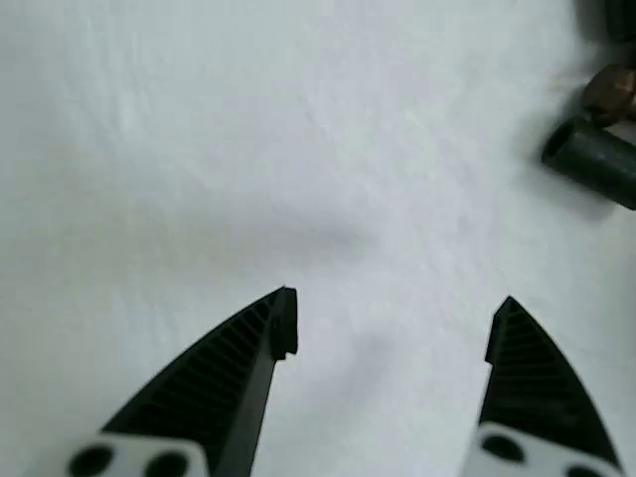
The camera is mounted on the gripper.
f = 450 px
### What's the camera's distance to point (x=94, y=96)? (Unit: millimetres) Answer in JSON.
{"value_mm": 160}

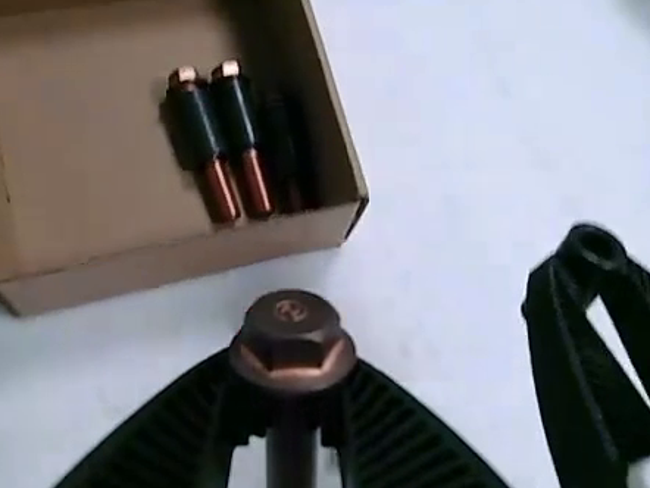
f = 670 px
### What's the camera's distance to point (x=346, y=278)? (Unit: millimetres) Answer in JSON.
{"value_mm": 312}

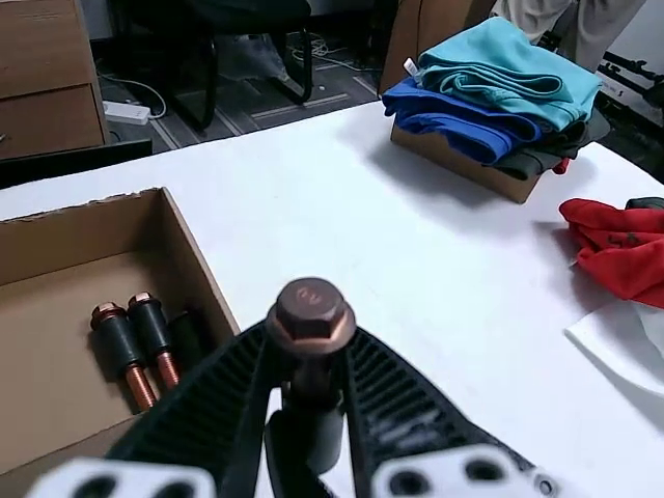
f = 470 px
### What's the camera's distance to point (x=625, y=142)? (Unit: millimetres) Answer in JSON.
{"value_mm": 1783}

